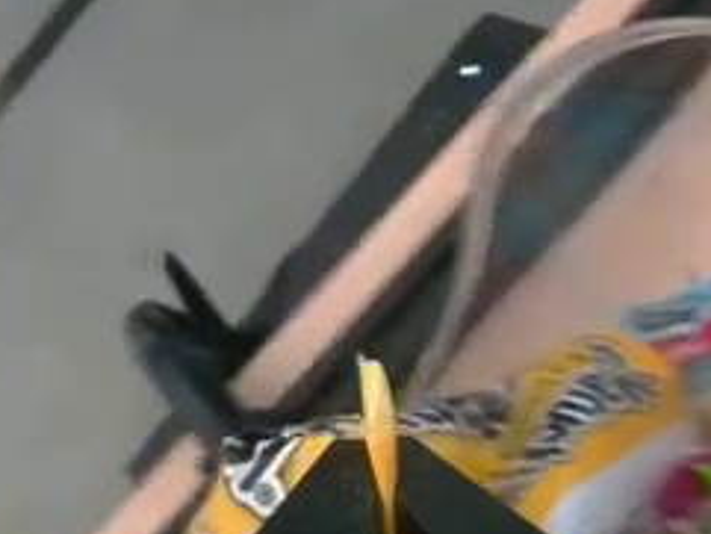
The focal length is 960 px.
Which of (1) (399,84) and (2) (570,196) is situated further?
(1) (399,84)

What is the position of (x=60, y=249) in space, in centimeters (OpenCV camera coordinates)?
(-50.5, -3.0, 160.8)

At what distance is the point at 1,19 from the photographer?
74.76 inches

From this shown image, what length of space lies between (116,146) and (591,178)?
1.455m

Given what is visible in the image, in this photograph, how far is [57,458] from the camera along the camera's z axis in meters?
1.457

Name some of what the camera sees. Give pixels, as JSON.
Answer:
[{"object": "yellow snack packet", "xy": [529, 432]}]

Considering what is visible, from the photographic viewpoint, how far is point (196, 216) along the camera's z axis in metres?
1.489

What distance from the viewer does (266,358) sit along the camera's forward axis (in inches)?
11.48

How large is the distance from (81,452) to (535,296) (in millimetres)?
1295

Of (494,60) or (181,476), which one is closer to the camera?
(181,476)

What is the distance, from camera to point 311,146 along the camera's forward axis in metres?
1.434

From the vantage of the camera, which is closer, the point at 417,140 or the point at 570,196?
the point at 570,196

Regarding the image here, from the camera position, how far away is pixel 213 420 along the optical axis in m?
0.263

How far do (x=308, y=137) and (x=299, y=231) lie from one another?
0.505ft

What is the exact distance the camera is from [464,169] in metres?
0.273

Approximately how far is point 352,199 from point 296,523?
2.191 feet

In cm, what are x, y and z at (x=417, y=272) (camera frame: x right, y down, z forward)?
(1.7, 0.2, 26.7)

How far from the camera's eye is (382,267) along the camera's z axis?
27.4cm
